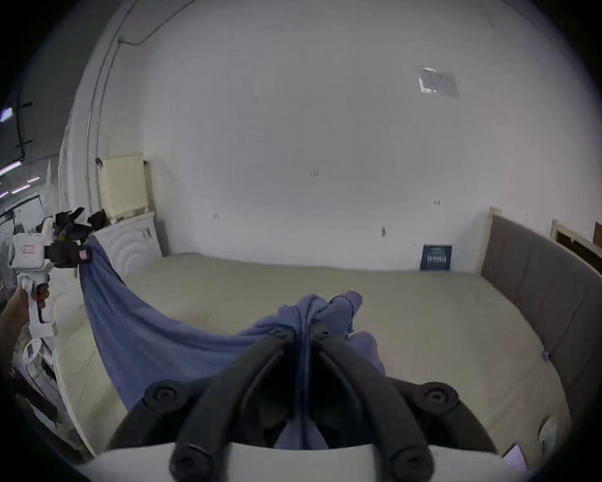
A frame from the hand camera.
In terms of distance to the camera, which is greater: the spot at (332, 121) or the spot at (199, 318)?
The spot at (332, 121).
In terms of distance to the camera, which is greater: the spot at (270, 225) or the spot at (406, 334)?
The spot at (270, 225).
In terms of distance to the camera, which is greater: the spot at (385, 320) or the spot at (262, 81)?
The spot at (262, 81).
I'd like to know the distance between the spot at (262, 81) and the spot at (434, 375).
~139.6 cm.
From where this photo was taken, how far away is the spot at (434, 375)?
~29.5 cm.
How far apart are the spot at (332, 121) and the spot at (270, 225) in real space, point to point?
~62.6 cm.
